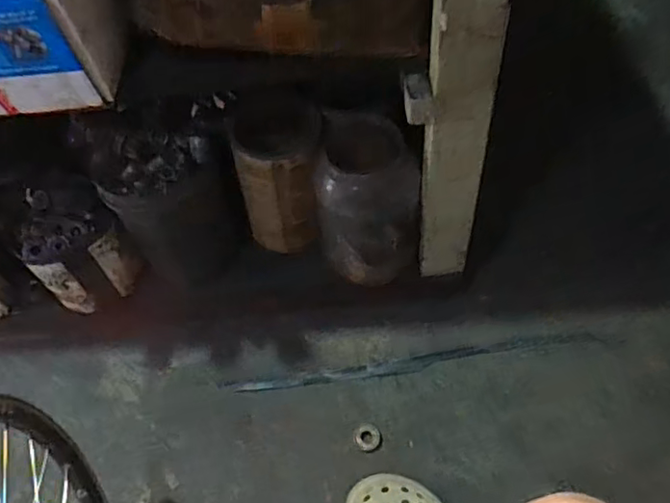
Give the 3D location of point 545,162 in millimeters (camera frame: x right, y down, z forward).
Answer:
(459, -194, 1286)

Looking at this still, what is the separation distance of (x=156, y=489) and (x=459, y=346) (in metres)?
0.51

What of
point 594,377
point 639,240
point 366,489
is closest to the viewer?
point 366,489

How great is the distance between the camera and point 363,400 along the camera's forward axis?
92.3 centimetres

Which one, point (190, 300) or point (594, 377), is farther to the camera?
point (190, 300)

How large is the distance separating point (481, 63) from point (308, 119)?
26.4cm

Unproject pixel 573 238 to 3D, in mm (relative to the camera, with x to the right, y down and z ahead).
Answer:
(496, -27, 1228)

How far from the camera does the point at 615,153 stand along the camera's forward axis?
1.18 m

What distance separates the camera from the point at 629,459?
843 millimetres

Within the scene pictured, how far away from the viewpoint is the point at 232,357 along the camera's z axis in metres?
0.99

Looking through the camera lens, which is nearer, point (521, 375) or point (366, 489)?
point (366, 489)

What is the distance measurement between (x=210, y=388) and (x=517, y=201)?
789 mm

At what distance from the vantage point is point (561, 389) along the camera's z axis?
35.46 inches

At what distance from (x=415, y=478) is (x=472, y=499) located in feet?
0.27

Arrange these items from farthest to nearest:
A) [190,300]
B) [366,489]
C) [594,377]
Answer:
[190,300] > [594,377] > [366,489]

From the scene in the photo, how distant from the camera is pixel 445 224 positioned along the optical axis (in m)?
0.82

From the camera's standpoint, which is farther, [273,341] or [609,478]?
[273,341]

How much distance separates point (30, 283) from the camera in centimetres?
95.8

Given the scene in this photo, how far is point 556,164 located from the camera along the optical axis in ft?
4.16

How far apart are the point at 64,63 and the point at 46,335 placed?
0.55 meters

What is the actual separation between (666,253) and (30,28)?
40.73 inches

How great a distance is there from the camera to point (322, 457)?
2.863ft

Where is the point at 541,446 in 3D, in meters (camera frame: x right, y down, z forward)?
(0.306, 0.289, 0.874)
